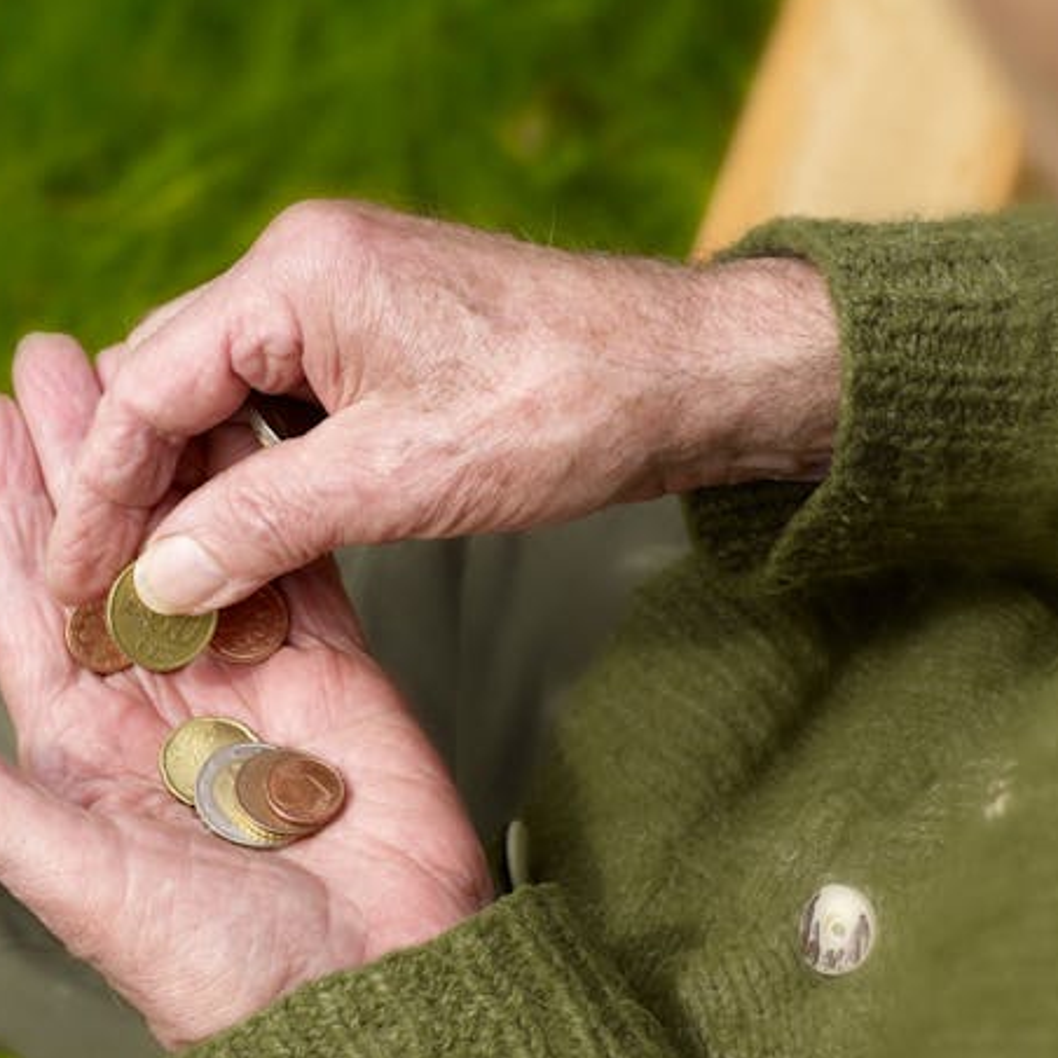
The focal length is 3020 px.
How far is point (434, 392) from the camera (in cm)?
61.7
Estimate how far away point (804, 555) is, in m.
0.64
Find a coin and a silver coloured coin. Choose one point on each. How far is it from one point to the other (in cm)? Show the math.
Coin: at (155, 630), depth ~ 64.8 cm
Silver coloured coin: at (225, 799), depth ~ 62.6 cm
Gap across the image ~ 3.8 cm
Depth gap = 64.8 - 62.6 = 2.2 cm
Distance = sqrt(gap across the image**2 + depth gap**2) = sqrt(3.8**2 + 2.2**2) = 4.4 cm
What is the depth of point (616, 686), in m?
0.66
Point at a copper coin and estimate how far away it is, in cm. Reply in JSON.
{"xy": [289, 792], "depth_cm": 63.0}
